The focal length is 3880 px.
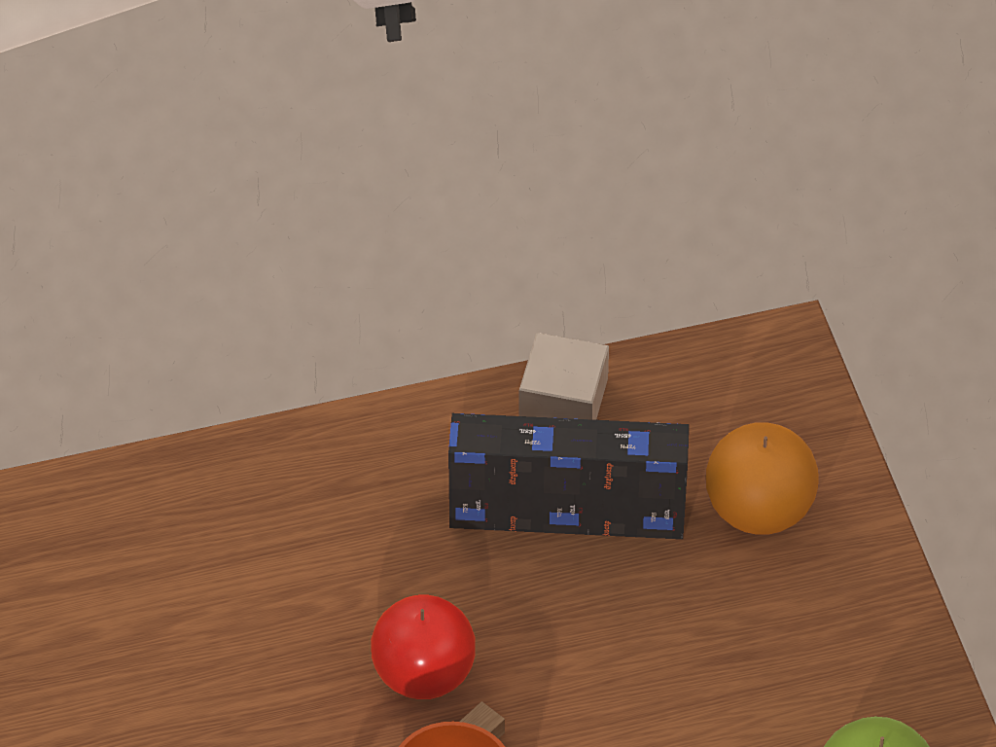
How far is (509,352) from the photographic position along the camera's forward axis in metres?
3.791

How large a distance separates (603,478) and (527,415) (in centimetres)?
12.8

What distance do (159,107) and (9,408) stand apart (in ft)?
1.359

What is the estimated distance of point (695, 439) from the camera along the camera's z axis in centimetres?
285.4

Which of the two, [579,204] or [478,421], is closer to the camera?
[478,421]

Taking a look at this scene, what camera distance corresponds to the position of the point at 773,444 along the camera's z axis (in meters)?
2.757

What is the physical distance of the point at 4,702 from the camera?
106.59 inches

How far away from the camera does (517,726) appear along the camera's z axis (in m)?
2.695

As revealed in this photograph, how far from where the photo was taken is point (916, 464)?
3.705m

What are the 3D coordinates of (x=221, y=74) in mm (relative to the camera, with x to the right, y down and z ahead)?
(-287, -310, 4026)

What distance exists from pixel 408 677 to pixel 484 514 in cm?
16.9

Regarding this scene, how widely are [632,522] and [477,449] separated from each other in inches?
5.23

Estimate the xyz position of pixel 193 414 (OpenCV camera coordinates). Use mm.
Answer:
(-294, 40, 3743)

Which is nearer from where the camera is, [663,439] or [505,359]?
[663,439]

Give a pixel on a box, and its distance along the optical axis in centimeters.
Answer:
(567, 476), 274.6 centimeters

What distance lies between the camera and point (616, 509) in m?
2.772

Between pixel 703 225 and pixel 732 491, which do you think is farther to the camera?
pixel 703 225

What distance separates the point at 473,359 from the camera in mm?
3786
